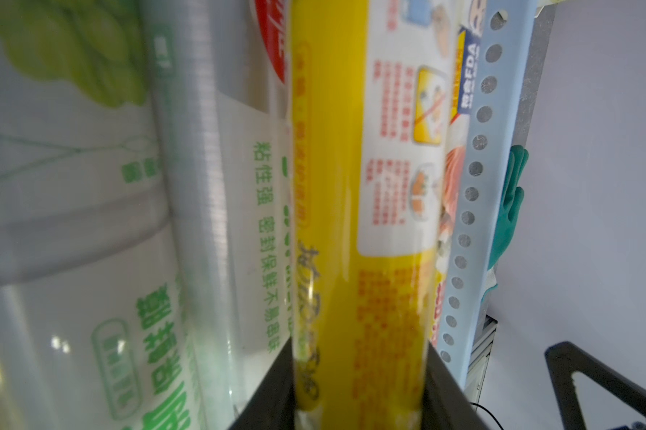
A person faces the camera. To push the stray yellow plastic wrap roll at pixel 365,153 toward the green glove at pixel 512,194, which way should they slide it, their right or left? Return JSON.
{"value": "left"}
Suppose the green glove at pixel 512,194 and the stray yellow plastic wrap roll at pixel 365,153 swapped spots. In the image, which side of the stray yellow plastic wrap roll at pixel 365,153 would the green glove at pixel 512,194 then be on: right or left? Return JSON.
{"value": "left"}
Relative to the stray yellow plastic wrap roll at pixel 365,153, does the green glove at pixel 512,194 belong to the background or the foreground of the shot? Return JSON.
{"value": "the background"}
